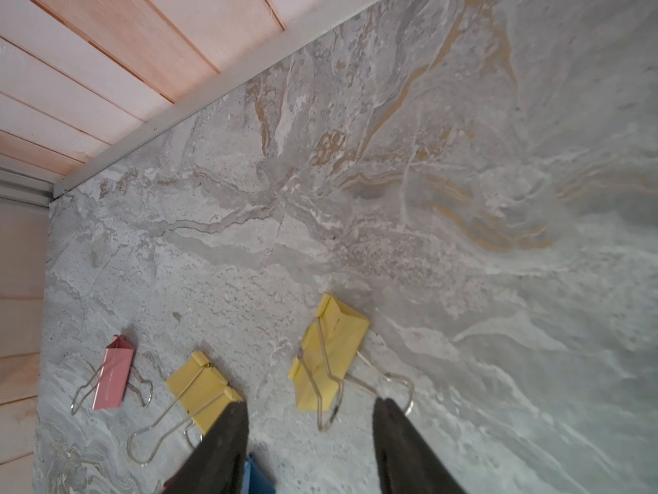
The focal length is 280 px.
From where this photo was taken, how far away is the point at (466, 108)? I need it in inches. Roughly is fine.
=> 5in
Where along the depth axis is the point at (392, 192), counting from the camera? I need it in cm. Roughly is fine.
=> 14cm
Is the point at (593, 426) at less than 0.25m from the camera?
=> Yes
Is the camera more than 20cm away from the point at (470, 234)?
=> No
